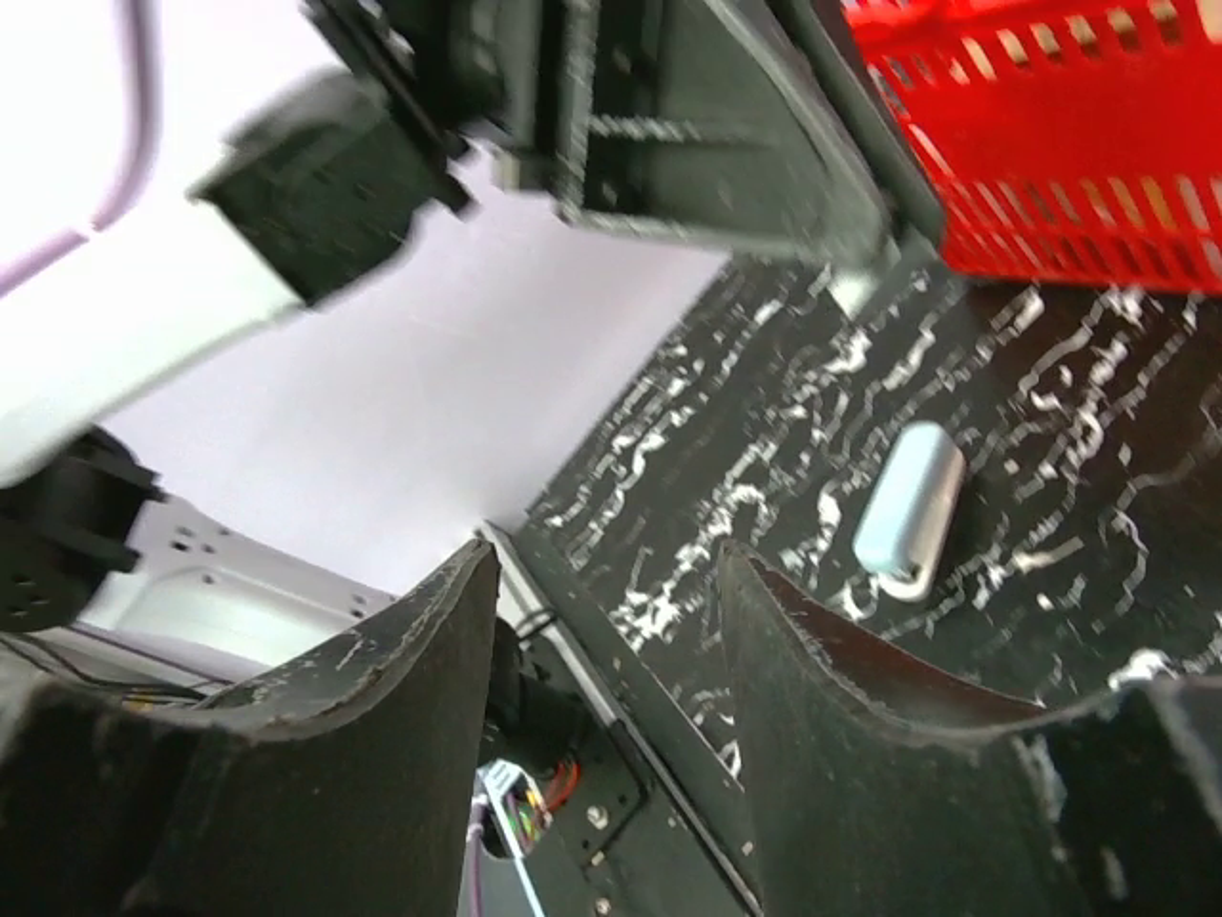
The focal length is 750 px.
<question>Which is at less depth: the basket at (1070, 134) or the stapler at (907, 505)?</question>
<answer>the basket</answer>
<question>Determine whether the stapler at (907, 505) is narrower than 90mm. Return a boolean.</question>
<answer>true</answer>
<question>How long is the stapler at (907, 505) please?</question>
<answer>107mm</answer>
